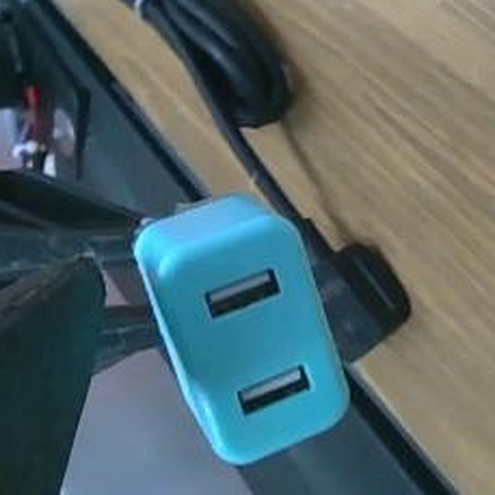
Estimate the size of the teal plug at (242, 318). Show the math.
Actual size: about 4.9 cm
Opposite edges: (201, 203), (288, 445)
Size in the image = sqrt((288 - 201)^2 + (445 - 203)^2) = 257 px
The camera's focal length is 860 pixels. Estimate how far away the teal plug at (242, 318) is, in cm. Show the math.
Depth = focal length * actual size / size in the image = 860 * 4.9 / 257 = 16.4 cm
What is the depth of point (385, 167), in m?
0.29
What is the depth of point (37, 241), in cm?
19.2
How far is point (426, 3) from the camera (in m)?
0.25
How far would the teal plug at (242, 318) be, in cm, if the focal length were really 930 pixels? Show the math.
Depth = focal length * actual size / size in the image = 930 * 4.9 / 257 = 17.7 cm
